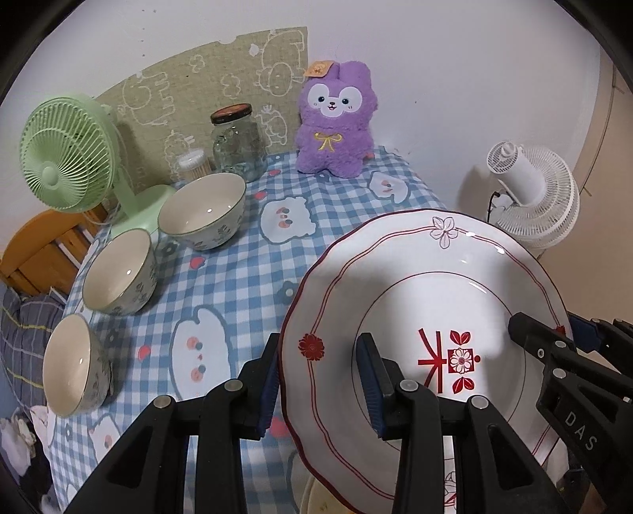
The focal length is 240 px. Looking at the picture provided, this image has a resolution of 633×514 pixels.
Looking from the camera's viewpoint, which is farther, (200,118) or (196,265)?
(200,118)

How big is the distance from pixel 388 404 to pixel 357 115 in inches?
15.59

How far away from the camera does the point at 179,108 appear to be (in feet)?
1.06

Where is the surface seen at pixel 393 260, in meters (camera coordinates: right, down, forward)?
(0.044, -0.010, 0.141)

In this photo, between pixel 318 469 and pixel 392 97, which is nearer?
pixel 318 469

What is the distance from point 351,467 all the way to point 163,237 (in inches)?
15.88

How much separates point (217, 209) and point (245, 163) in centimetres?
11.5

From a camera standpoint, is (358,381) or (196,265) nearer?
(358,381)

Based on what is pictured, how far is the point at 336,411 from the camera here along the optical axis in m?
0.10

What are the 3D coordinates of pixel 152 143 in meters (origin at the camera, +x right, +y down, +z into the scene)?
(-0.346, -0.276, 0.360)

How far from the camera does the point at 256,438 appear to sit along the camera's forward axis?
66 millimetres

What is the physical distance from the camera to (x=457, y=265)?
0.14 metres

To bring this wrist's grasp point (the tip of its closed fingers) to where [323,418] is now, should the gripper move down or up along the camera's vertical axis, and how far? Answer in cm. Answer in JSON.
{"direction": "down", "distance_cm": 2.6}

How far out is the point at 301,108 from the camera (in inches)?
13.51

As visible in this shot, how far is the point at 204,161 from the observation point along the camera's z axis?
1.239 feet

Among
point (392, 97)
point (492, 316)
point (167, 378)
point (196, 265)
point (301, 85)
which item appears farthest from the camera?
point (392, 97)

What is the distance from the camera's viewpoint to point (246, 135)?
33.8 centimetres

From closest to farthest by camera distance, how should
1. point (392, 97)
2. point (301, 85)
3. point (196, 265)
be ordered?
point (196, 265) → point (301, 85) → point (392, 97)

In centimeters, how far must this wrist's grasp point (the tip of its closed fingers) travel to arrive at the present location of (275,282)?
15.6

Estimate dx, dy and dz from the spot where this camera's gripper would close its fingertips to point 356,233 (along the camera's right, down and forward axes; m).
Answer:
(0.021, -0.059, 0.003)

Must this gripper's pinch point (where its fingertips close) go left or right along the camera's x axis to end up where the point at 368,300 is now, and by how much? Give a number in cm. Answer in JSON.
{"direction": "right", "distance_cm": 2.8}

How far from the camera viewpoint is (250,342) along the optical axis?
0.764 feet

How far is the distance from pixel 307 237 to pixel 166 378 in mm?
243

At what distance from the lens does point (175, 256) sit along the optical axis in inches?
12.27

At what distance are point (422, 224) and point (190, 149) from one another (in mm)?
480

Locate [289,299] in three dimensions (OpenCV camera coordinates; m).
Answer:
(-0.032, 0.024, 0.261)

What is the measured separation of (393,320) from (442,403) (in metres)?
0.07
